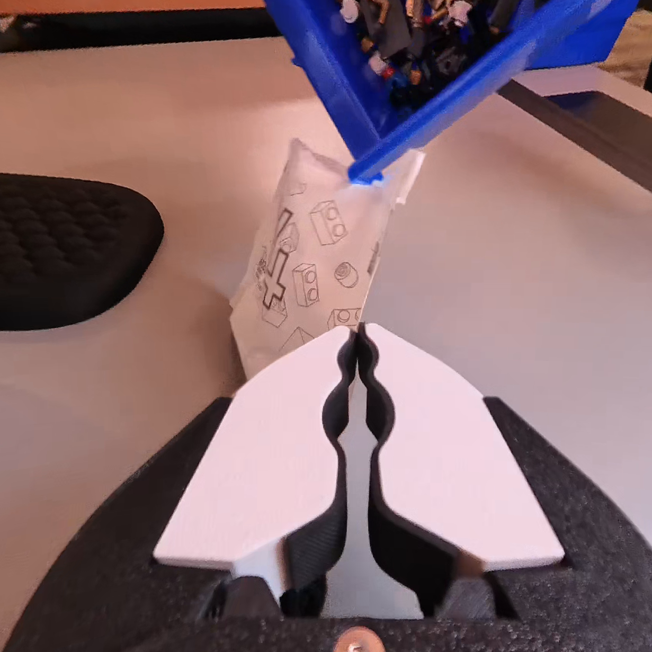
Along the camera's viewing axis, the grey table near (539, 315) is 249 mm out.
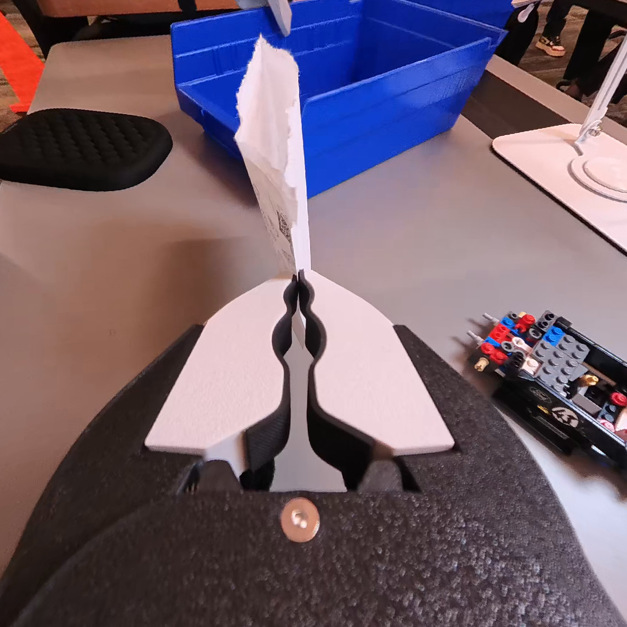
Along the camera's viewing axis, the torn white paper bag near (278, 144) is 106 mm out.
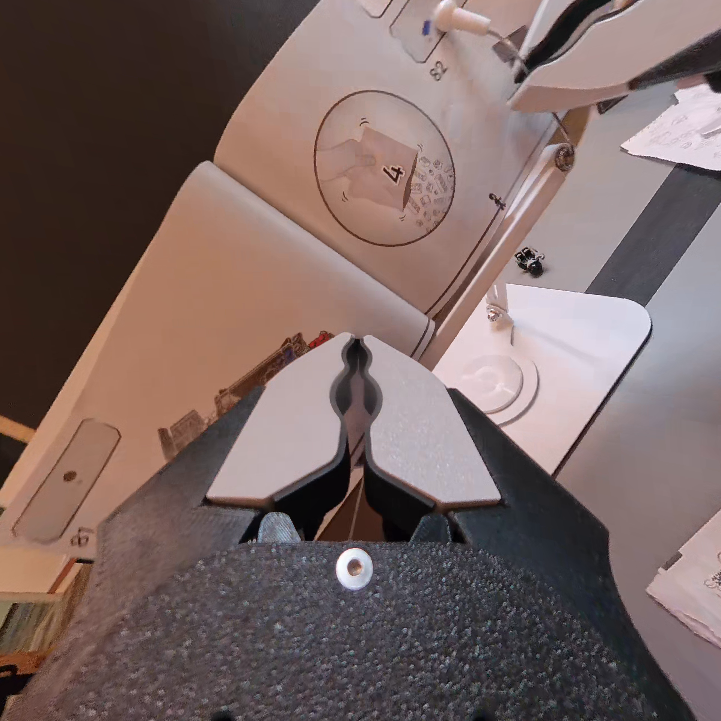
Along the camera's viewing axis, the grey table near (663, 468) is 193 mm out.
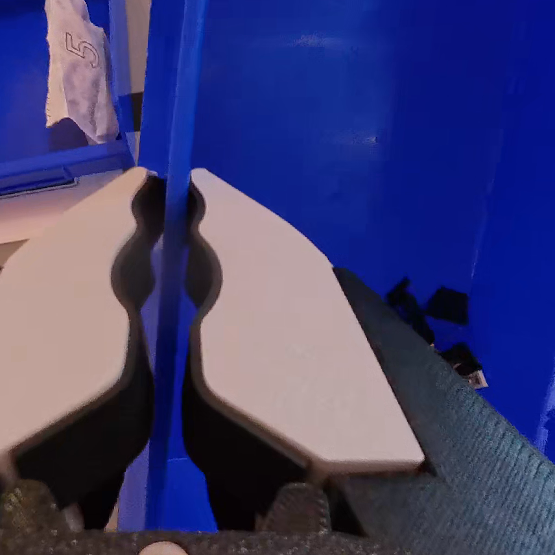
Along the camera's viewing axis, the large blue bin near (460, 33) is 250 mm out.
